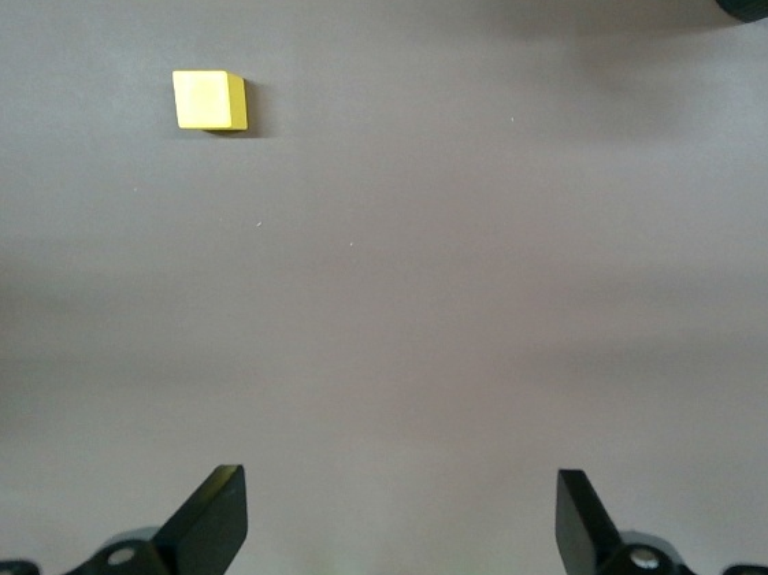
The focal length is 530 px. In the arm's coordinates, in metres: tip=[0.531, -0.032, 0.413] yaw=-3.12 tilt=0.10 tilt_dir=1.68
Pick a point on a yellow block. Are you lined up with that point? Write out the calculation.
Yellow block: pixel (211, 96)
Spot straight below the gripper: (423, 263)
Gap right in the picture ≈ -0.188 m
Gap up in the picture ≈ 0.164 m
Picture right, in the arm's axes = (cos(yaw), sin(yaw)) = (cos(-3.12), sin(-3.12)) = (-1.000, -0.022)
Picture up, in the arm's axes = (-sin(yaw), cos(yaw)) = (0.022, -1.000)
Move = gap right × picture right + gap up × picture up = -0.188 × (-1.000, -0.022) + 0.164 × (0.022, -1.000) = (0.192, -0.160) m
Goal = tip + move = (0.531, -0.032) + (0.192, -0.160) = (0.723, -0.192) m
Distance to move = √(0.192² + (-0.160)²) = 0.250 m
Lined up (within 0.02 m)? 0.250 ≥ 0.02, so no
